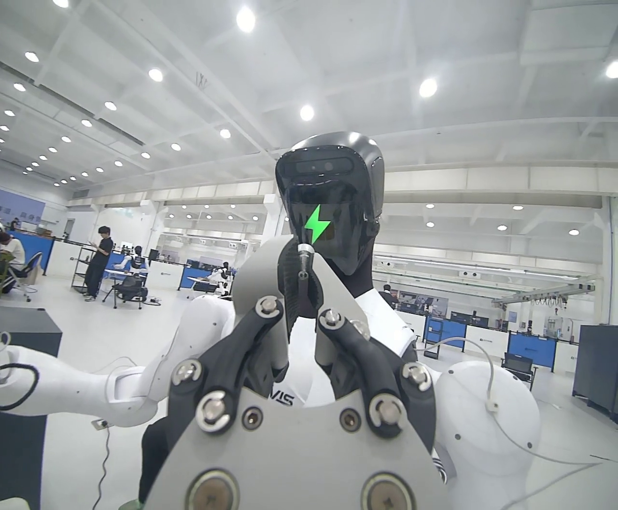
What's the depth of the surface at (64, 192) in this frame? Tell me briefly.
About 22.7 ft from the camera.

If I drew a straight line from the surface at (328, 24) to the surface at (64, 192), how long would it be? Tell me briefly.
Best guess: 29.4 ft.

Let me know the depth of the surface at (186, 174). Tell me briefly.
It's roughly 23.2 ft from the lens.

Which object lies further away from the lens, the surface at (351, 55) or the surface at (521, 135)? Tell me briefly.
It would be the surface at (521, 135).

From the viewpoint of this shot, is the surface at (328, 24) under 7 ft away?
Nope

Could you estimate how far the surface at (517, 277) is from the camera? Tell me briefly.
Estimated at 20.6 ft.

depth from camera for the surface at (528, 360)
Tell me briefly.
The surface at (528, 360) sits about 13.7 ft away.

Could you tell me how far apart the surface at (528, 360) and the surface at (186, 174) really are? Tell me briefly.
That's roughly 31.7 ft.

